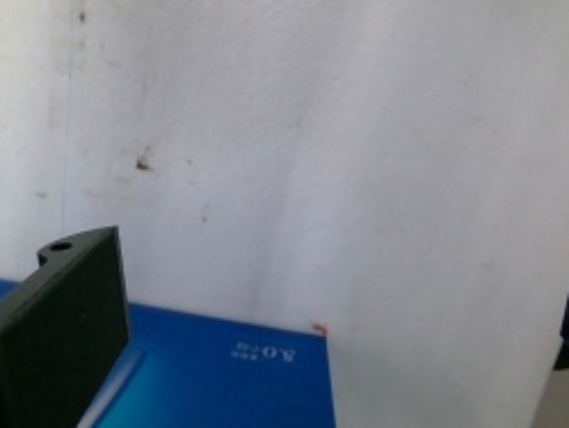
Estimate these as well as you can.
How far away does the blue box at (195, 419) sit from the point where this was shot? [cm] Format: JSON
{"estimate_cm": 20.0}

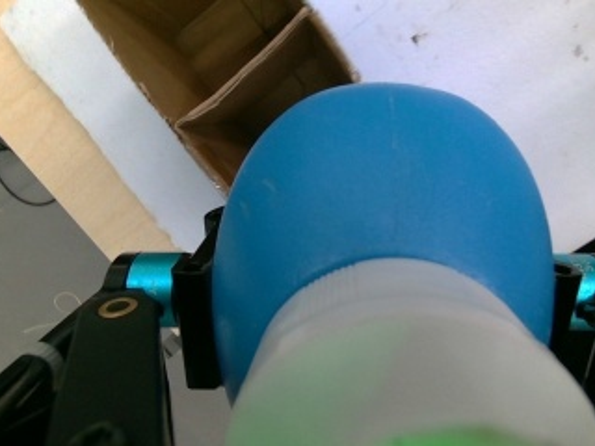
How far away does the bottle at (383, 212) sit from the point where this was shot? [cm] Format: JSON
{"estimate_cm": 8.0}

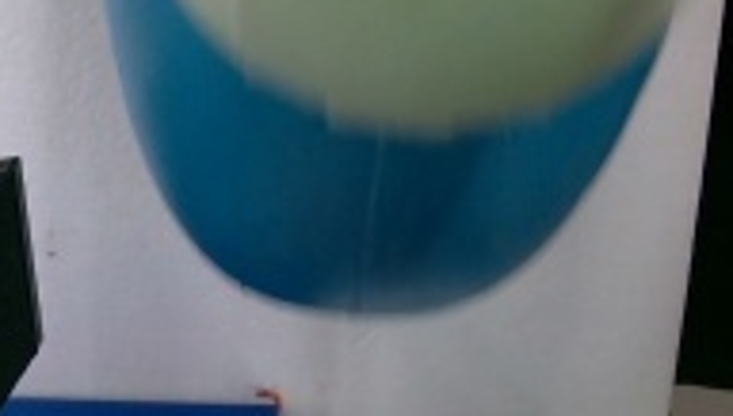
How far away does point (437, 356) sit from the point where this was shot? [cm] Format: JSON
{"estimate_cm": 30.1}

